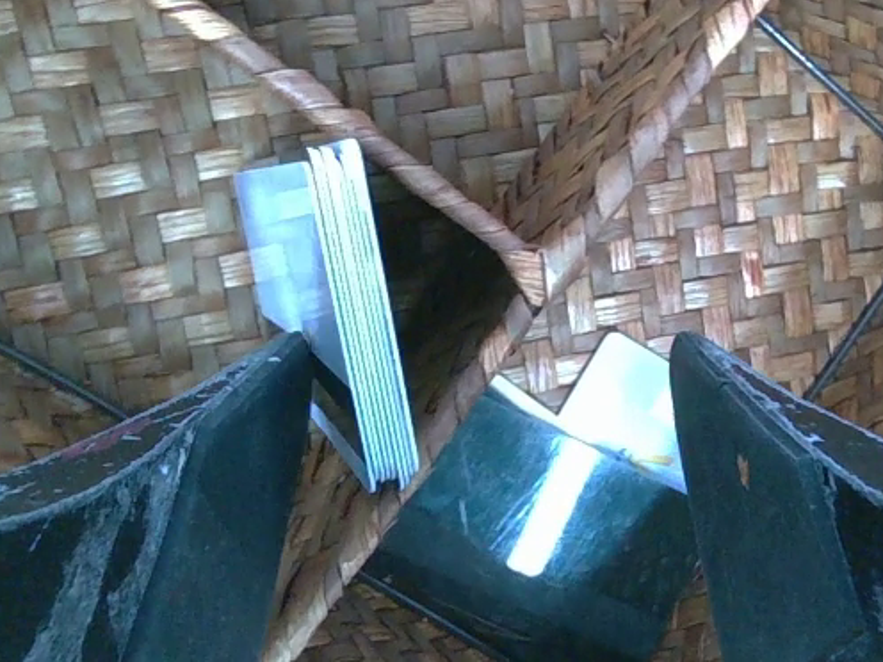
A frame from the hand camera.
The TCP must translate sideways to align with the wicker basket at (31, 100), by 0.110 meters to the left.
To be level with the wicker basket at (31, 100), the gripper must still advance 0.061 meters.
